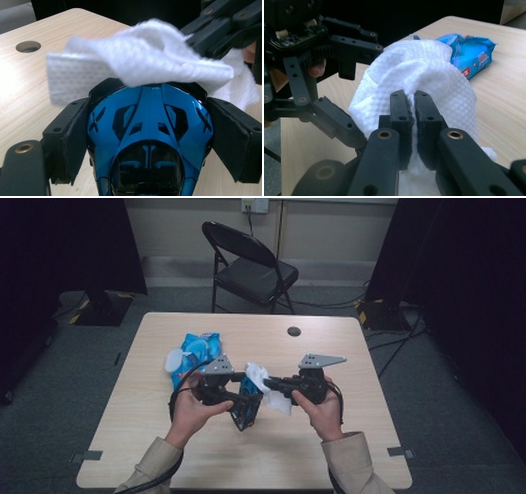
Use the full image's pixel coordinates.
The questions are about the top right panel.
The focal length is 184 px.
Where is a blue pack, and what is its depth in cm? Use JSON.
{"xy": [467, 51], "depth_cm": 35.1}
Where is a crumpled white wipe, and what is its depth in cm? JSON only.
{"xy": [412, 65], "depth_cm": 11.3}
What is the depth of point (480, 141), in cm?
25.7
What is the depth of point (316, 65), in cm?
17.0
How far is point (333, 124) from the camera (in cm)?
11.5
